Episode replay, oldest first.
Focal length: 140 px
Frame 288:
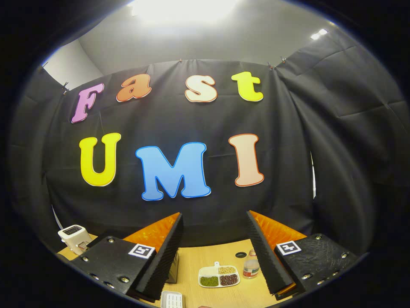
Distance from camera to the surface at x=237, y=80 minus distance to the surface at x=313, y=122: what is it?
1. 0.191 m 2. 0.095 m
1
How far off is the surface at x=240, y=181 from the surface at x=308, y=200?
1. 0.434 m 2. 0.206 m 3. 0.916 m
1
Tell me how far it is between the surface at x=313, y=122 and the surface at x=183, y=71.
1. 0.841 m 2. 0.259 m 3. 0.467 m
1
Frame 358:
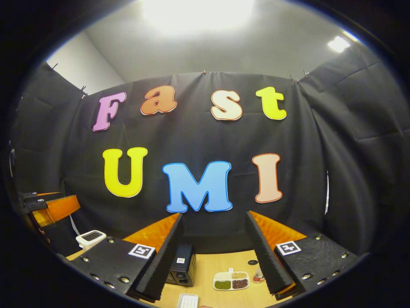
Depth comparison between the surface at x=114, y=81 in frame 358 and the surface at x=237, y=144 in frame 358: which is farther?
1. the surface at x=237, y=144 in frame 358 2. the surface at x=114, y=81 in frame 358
2
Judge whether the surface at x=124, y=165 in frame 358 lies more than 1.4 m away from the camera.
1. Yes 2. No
2
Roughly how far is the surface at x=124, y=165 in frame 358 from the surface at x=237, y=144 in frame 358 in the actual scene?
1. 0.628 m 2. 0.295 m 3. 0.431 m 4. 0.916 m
1
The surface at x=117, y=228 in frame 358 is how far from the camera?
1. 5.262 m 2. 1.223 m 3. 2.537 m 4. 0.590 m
4
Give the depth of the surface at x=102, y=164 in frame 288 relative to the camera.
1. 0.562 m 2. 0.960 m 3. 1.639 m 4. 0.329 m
1
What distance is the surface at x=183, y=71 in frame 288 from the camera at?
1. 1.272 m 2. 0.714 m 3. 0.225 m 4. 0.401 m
2
